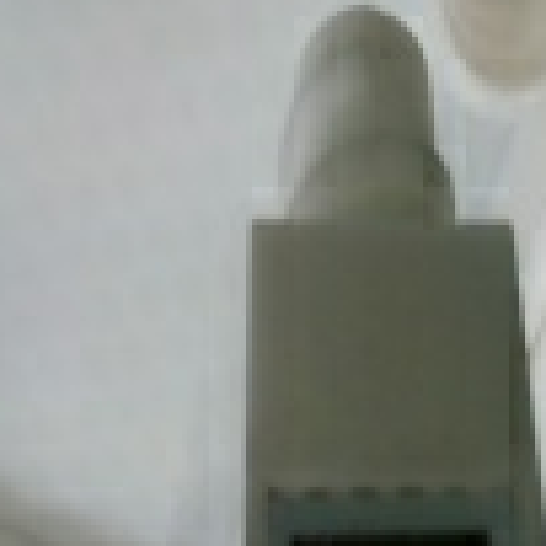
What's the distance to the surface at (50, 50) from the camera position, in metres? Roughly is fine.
~0.18 metres
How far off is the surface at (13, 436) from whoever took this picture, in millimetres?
~215 millimetres
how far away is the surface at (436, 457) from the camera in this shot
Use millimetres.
~77 millimetres
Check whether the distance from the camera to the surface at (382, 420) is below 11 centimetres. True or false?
true
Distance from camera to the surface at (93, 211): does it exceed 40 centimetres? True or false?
false
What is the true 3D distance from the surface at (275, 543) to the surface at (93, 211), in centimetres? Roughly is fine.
~13 centimetres
